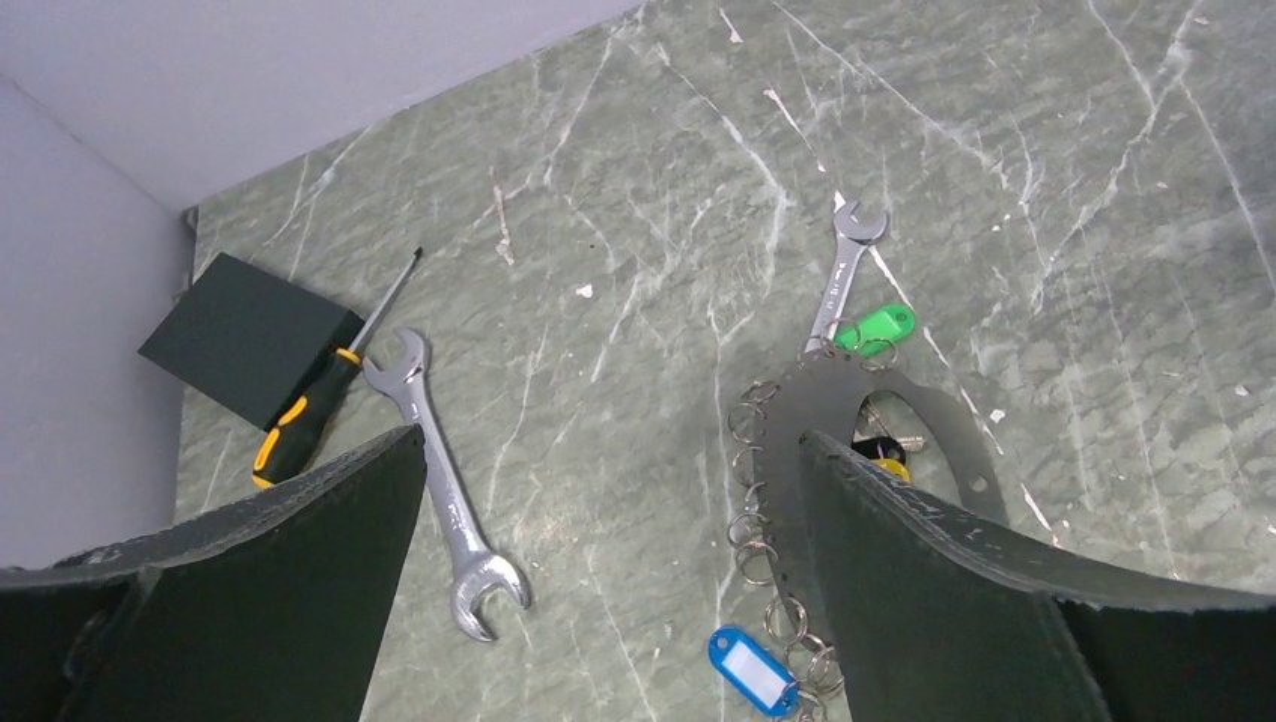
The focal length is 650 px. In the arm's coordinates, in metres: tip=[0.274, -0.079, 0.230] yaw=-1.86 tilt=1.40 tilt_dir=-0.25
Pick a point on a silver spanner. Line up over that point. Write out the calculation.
Silver spanner: pixel (485, 572)
Spot straight below the gripper: (722, 600)
Gap right in the image ≈ -0.132 m
Gap up in the image ≈ 0.018 m
Image right, in the arm's axes = (cos(yaw), sin(yaw)) = (cos(-1.86), sin(-1.86)) = (-0.285, -0.958)
Image up, in the arm's axes = (-sin(yaw), cos(yaw)) = (0.958, -0.285)
Move = gap right * image right + gap up * image up = -0.132 * (-0.285, -0.958) + 0.018 * (0.958, -0.285) = (0.055, 0.121) m
Target = tip + move = (0.274, -0.079) + (0.055, 0.121) = (0.329, 0.042) m
Distance to move = sqrt(0.055^2 + 0.121^2) = 0.133 m
Already lined up (within 0.02 m)? 0.133 >= 0.02, so no
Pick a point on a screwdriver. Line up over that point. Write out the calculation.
Screwdriver: pixel (289, 444)
Spot straight below the gripper: (722, 600)
Gap right in the image ≈ -0.270 m
Gap up in the image ≈ 0.099 m
Image right, in the arm's axes = (cos(yaw), sin(yaw)) = (cos(-1.86), sin(-1.86)) = (-0.285, -0.958)
Image up, in the arm's axes = (-sin(yaw), cos(yaw)) = (0.958, -0.285)
Move = gap right * image right + gap up * image up = -0.270 * (-0.285, -0.958) + 0.099 * (0.958, -0.285) = (0.172, 0.230) m
Target = tip + move = (0.274, -0.079) + (0.172, 0.230) = (0.446, 0.151) m
Distance to move = sqrt(0.172^2 + 0.230^2) = 0.287 m
Already lined up (within 0.02 m)? 0.287 >= 0.02, so no
